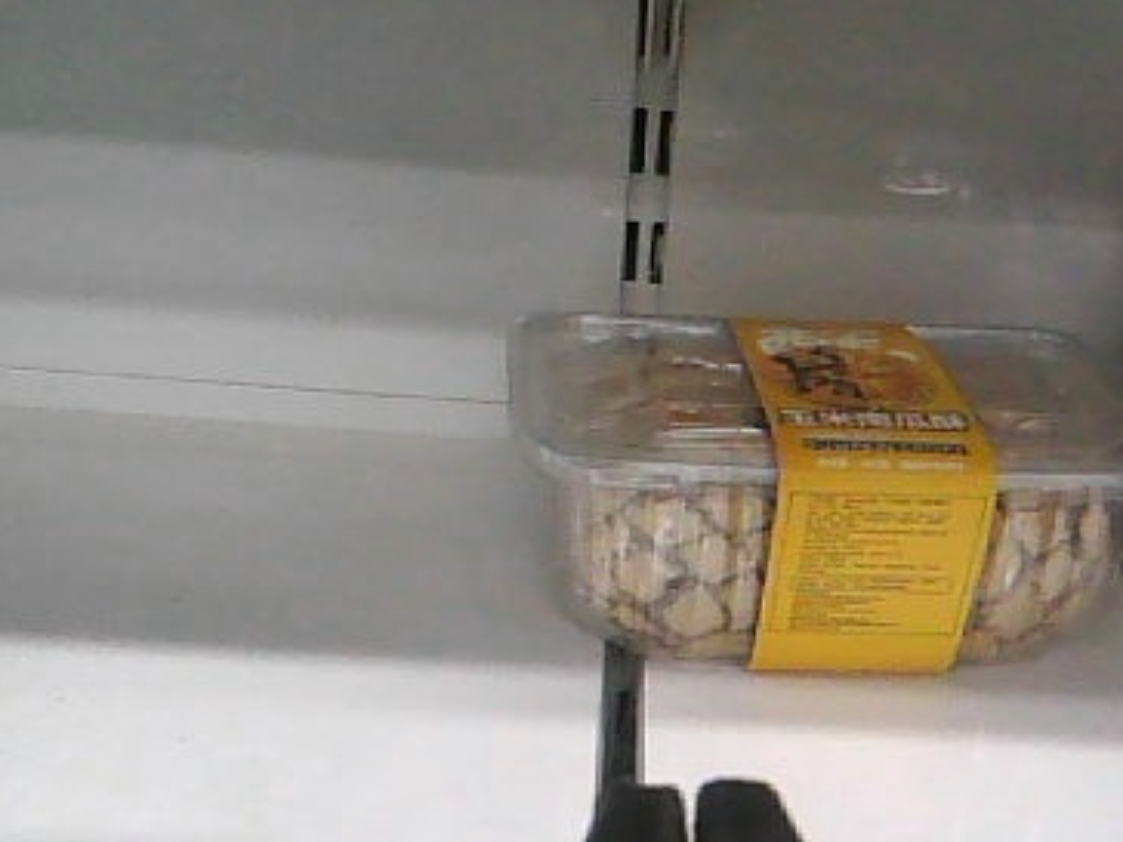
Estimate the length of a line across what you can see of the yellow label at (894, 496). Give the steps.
True size ≈ 6.9 cm
Edges: (779, 496), (994, 496)
Size in the image = 994 - 779 = 215 px
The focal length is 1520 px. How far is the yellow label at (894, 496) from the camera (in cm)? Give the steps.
Depth = focal length · true size / size in the image = 1520 · 6.9 / 215 = 48.8 cm
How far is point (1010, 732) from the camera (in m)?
0.502
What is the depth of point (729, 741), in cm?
48.4
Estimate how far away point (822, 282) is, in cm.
66.9
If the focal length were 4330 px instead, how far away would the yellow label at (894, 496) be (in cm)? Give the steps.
Depth = focal length · true size / size in the image = 4330 · 6.9 / 215 = 139.0 cm
